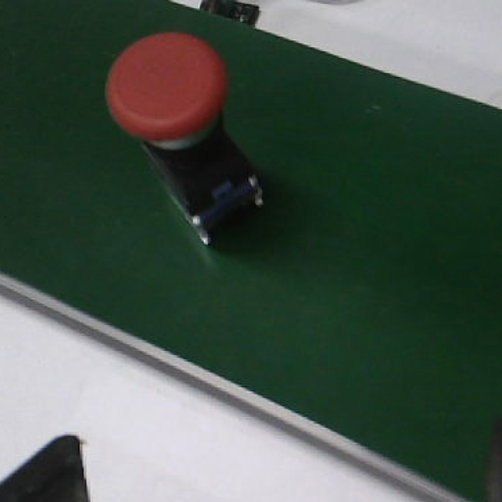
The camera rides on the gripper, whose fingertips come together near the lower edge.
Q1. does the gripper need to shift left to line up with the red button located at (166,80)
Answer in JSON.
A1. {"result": true}

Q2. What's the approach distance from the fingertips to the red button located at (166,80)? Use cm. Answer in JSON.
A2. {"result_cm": 11.3}

